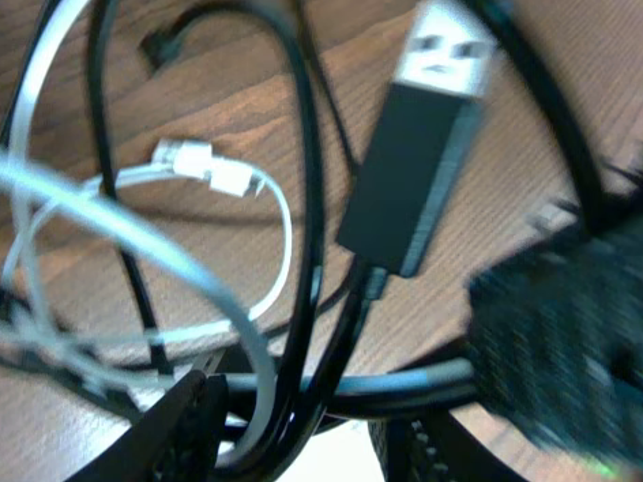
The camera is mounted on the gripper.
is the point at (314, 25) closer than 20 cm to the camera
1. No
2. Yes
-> 1
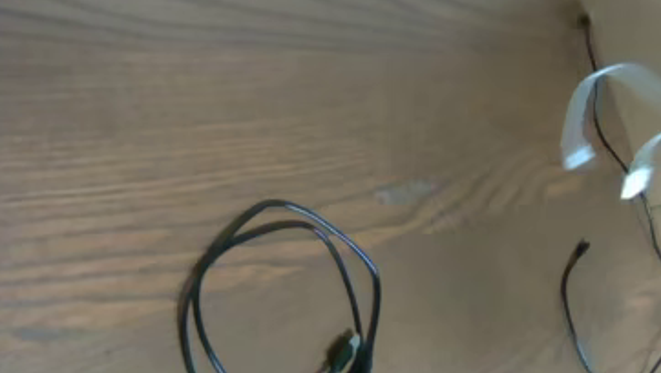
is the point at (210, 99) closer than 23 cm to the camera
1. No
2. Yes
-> 1
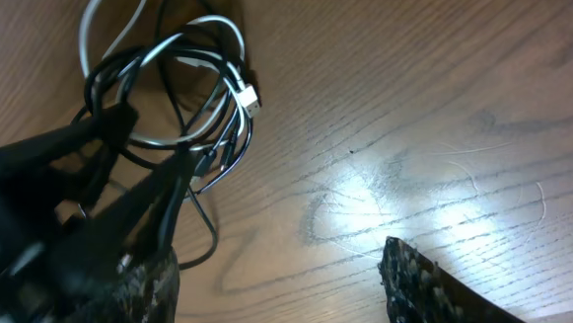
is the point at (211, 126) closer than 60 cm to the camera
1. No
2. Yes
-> 2
